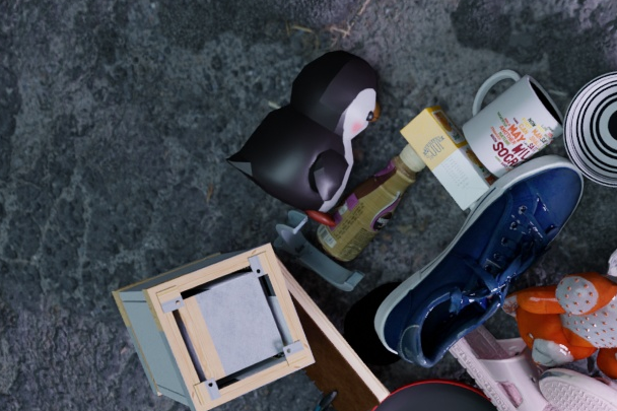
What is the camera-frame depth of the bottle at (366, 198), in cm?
111.7
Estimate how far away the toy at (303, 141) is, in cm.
107.3
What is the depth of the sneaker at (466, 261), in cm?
101.6
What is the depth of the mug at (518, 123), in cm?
104.1
